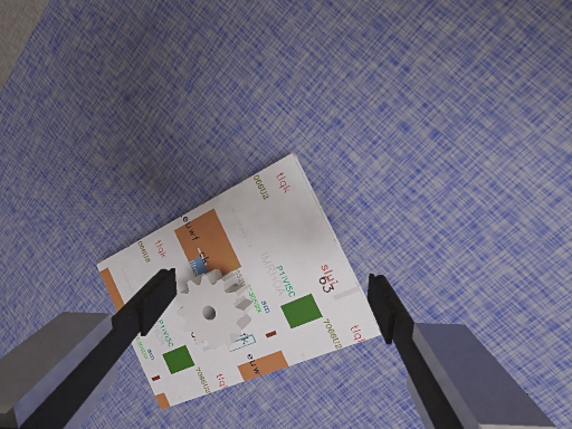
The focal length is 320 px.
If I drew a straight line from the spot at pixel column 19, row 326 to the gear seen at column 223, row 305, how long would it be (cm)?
roughly 26.5 cm
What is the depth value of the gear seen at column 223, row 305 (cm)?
22.8 cm from the camera.
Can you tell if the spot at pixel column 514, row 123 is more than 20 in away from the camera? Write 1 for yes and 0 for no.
0
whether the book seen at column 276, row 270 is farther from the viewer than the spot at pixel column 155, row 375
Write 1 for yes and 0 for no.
0
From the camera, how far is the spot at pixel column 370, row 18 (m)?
It's about 0.212 m away.
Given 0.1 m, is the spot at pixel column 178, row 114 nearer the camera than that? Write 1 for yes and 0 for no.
0
